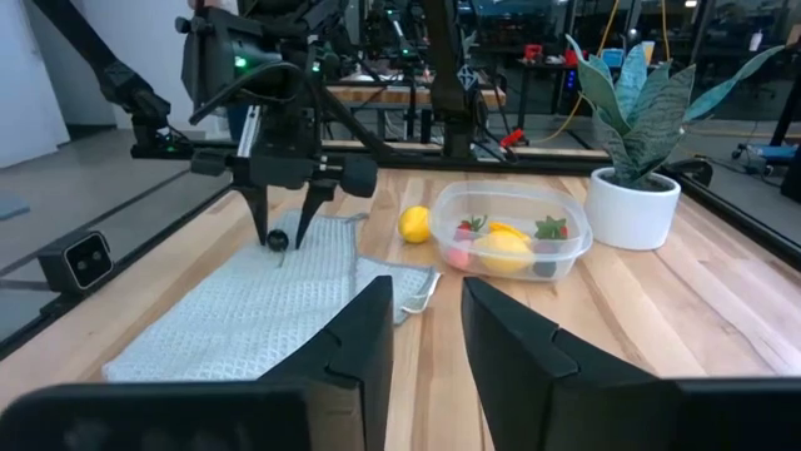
Question: Sideways distance, fingertips to the potted plant?
Answer: Right by 9.5 inches

Question: you need to point at the potted plant - up or down in your camera picture?
Answer: Up

Question: fingers to the yellow lemon at [413, 223] how far
Answer: Approximately 14.1 inches

Question: Need depth of the potted plant from the camera.
Answer: Approximately 16.4 inches

